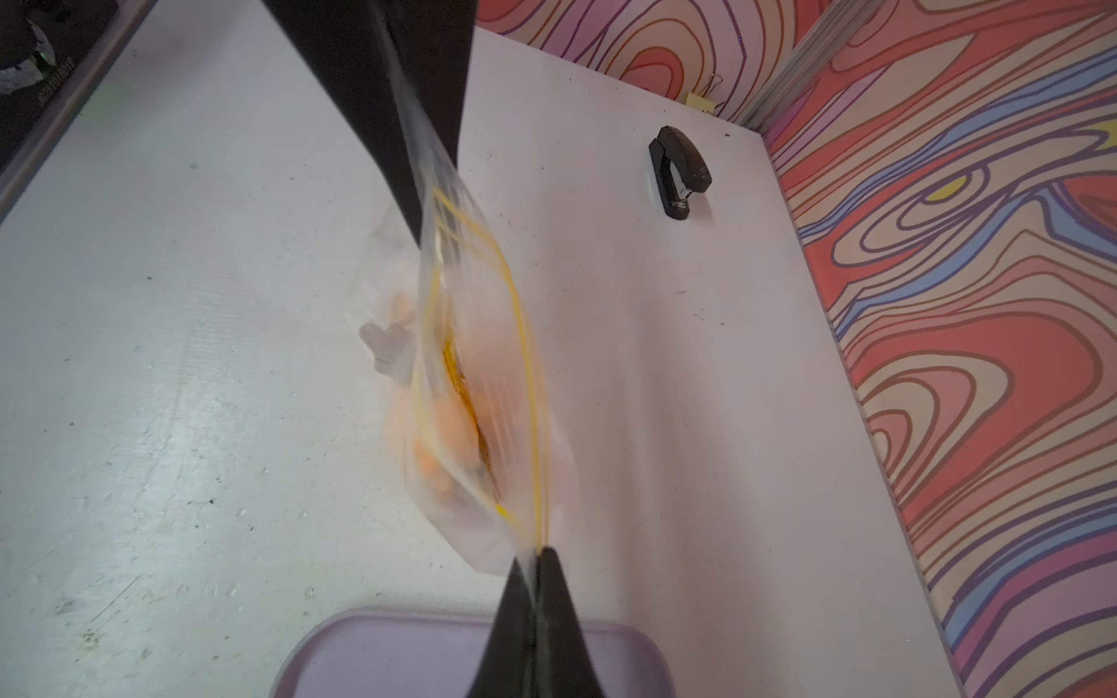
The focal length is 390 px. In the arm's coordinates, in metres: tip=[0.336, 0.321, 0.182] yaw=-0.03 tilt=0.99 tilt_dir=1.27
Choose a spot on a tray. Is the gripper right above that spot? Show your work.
Tray: at (423, 658)
Spot straight below the gripper: (544, 571)
Offset right in the image ≈ -0.003 m
Offset up in the image ≈ -0.041 m
Image right, in the arm's axes = (cos(yaw), sin(yaw)) = (cos(-0.03), sin(-0.03)) = (1.000, -0.030)
Image up, in the arm's axes = (-sin(yaw), cos(yaw)) = (0.030, 1.000)
Move = offset right × image right + offset up × image up = -0.003 × (1.000, -0.030) + (-0.041) × (0.030, 1.000) = (-0.004, -0.041) m
Goal = tip + move = (0.336, 0.321) + (-0.004, -0.041) = (0.332, 0.280) m
Length of the move = √((-0.004)² + (-0.041)²) = 0.041 m
Lined up (within 0.02 m)? 0.041 ≥ 0.02, so no
